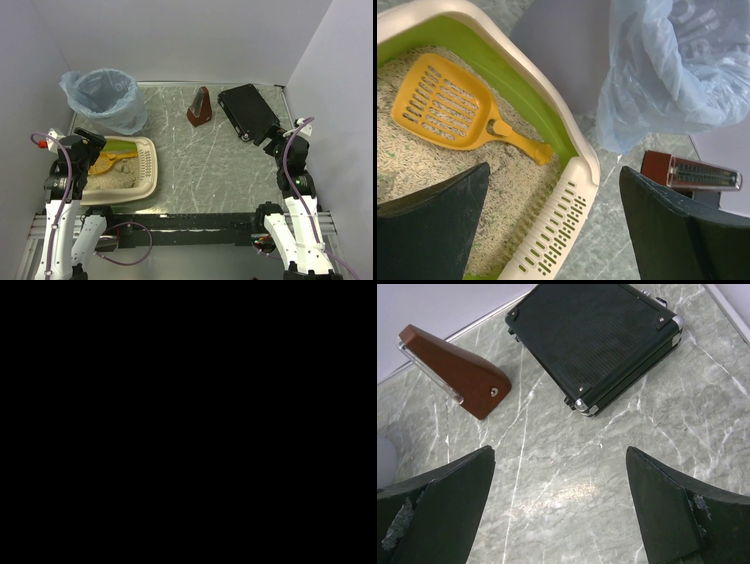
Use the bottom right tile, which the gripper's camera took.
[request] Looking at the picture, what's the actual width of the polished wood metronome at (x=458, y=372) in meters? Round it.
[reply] For the polished wood metronome at (x=458, y=372), the width is 0.08 meters.
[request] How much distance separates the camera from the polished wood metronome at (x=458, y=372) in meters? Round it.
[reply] The photo places the polished wood metronome at (x=458, y=372) at a depth of 0.41 meters.
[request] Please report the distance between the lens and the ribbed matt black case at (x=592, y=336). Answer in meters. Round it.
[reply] The ribbed matt black case at (x=592, y=336) sits 0.38 meters from the camera.
